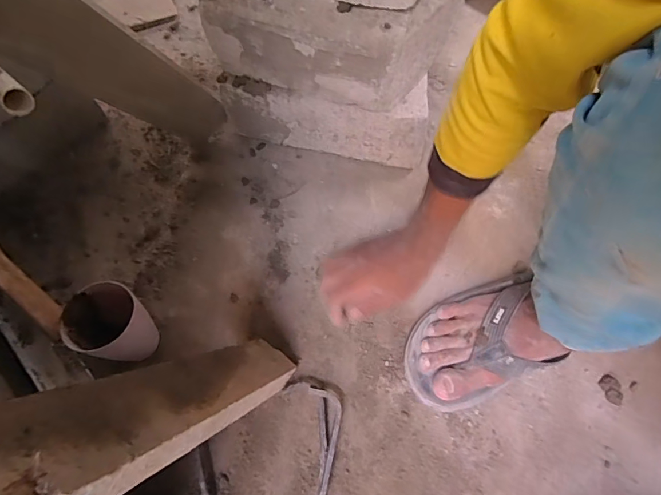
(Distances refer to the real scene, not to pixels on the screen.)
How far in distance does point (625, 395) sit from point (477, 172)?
0.319 m

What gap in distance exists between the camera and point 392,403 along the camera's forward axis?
471 mm

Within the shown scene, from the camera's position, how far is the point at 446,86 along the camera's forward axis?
0.661 metres

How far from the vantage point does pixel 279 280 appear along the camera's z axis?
21.09 inches

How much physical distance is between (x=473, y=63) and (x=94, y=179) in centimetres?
54.1

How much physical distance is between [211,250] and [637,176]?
1.624 feet

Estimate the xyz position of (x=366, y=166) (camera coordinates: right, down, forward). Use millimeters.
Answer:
(51, -116, 599)

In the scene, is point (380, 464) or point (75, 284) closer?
point (380, 464)

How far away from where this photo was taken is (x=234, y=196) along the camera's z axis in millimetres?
591

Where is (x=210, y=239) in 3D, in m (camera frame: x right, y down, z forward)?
(-0.161, -0.010, 0.567)

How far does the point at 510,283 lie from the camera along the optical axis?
1.639 ft

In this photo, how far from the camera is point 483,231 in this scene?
0.558m

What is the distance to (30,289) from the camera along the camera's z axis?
446 mm

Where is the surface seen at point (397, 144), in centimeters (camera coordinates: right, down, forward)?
(8.8, -13.5, 55.2)

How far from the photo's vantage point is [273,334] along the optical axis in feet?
1.668

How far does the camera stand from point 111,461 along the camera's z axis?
0.192 m

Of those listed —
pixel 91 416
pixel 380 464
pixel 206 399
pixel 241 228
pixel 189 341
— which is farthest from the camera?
pixel 241 228

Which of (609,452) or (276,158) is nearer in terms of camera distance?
(609,452)

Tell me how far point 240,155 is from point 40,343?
13.44 inches

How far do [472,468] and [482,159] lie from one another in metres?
0.321

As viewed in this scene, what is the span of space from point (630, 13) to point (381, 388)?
1.335 feet

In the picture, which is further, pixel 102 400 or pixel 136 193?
pixel 136 193

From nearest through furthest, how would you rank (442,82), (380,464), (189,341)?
(380,464), (189,341), (442,82)
